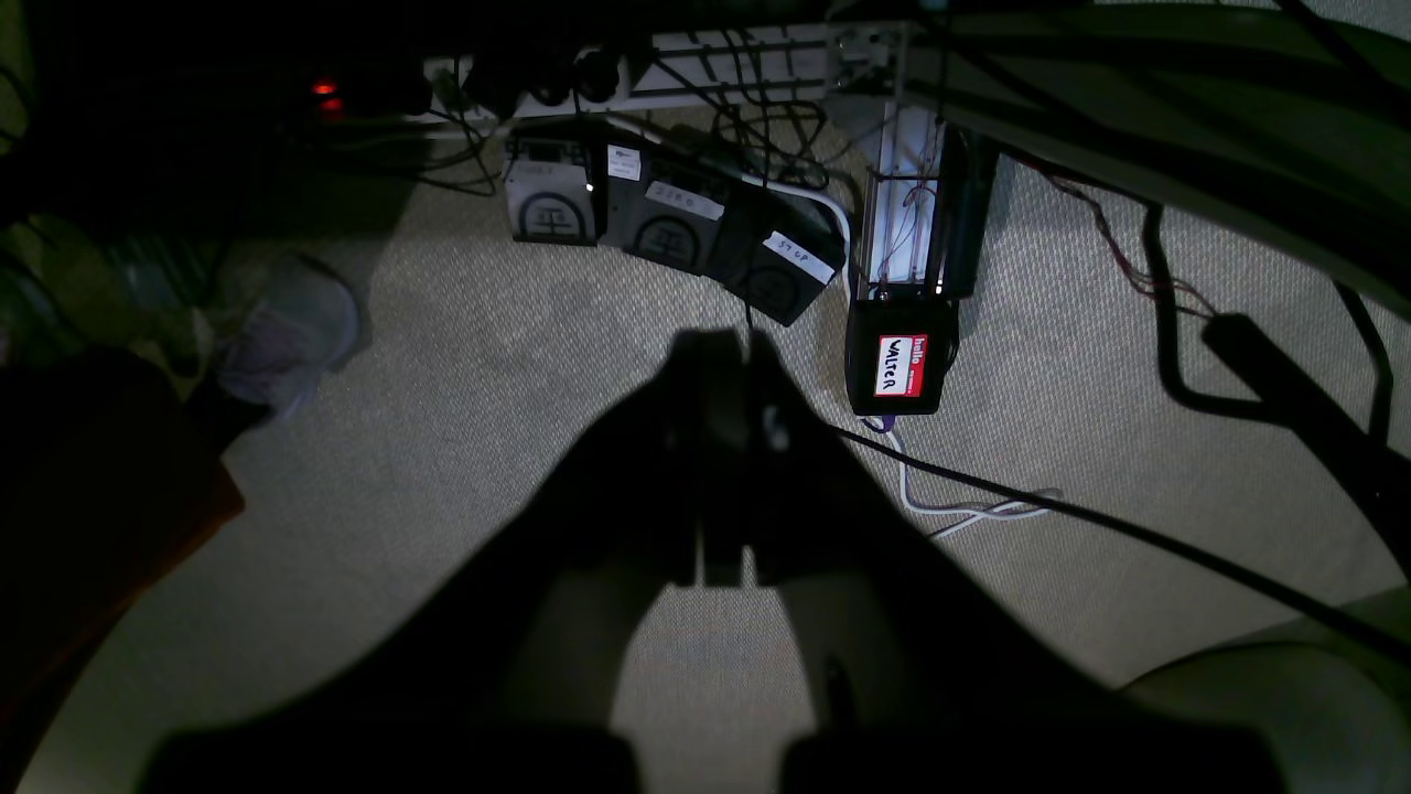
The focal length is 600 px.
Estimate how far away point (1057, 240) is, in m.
0.692
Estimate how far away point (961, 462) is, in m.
0.861
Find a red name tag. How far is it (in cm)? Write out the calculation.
Position in the image: (900, 362)
Endpoints: (899, 396), (904, 335)
Apparent size = √((904 − 899)² + (396 − 335)²) = 61 px
True size ≈ 6.7 cm
Depth = focal length × true size ÷ apparent size = 600 × 6.7 ÷ 61 = 65.9 cm
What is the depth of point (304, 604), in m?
1.049
